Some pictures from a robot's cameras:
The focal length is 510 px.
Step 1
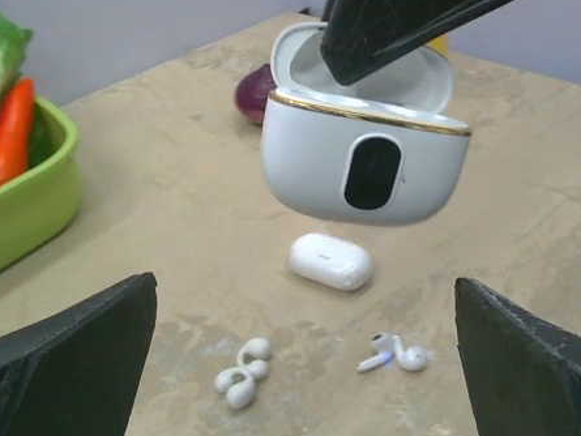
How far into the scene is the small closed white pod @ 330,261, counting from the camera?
382mm.
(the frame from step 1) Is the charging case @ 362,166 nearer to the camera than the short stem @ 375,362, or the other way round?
The charging case.
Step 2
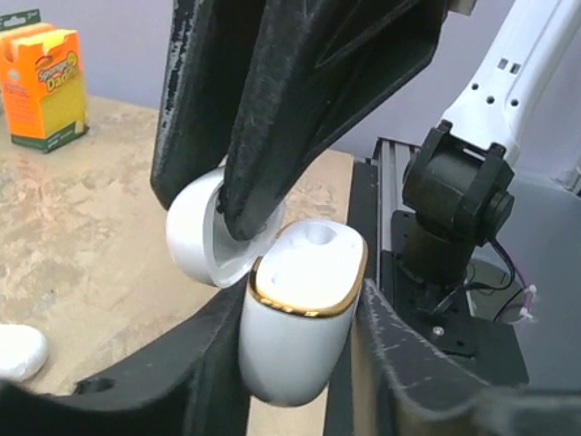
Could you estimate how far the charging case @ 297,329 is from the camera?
101mm.
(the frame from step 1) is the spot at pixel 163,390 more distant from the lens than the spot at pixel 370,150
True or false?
True.
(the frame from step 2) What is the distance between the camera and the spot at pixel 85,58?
730mm.
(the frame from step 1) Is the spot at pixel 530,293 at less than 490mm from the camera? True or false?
True.
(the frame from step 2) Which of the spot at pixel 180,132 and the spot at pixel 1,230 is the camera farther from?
The spot at pixel 1,230.
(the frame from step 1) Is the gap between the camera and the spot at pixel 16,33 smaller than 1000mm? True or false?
True.
